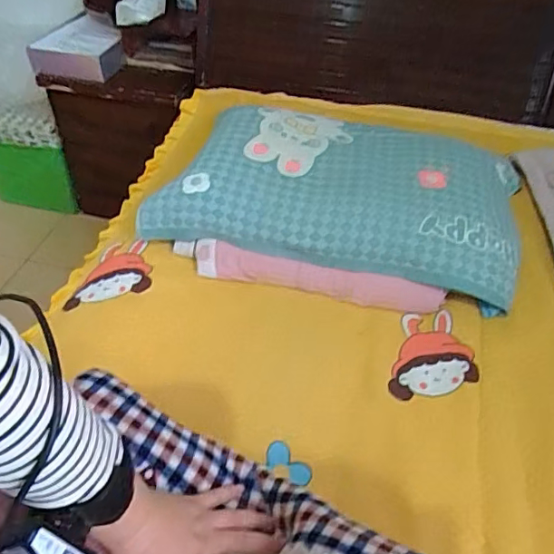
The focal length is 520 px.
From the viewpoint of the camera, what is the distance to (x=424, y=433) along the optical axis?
2.441 ft

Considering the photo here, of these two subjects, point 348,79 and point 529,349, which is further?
point 348,79

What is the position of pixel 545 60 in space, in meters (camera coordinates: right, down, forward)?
(0.696, -0.561, 1.321)

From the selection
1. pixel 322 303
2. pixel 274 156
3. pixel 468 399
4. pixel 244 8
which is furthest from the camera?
pixel 244 8

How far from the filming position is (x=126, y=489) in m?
0.389

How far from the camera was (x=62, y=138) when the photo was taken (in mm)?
1540

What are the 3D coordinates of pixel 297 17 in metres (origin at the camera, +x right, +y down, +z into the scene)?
(0.054, -0.656, 1.310)

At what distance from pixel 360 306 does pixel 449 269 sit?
0.163 m

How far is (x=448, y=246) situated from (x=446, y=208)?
8.3 centimetres

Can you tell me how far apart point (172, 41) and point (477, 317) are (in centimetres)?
108.6

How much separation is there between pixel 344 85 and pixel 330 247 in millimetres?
669

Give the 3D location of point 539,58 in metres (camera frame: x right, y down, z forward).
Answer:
(0.681, -0.565, 1.319)

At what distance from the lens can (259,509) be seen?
50.9 cm

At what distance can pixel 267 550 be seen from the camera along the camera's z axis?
463mm

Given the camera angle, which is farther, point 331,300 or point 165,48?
point 165,48

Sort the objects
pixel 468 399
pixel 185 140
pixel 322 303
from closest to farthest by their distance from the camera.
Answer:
pixel 468 399 → pixel 322 303 → pixel 185 140

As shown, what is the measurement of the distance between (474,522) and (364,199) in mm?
538

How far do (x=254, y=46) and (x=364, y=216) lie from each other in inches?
29.04

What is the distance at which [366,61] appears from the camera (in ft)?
4.437

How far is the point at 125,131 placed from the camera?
4.876 feet

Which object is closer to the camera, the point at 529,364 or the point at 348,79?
the point at 529,364

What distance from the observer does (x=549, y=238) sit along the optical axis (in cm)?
96.7

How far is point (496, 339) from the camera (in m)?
0.855
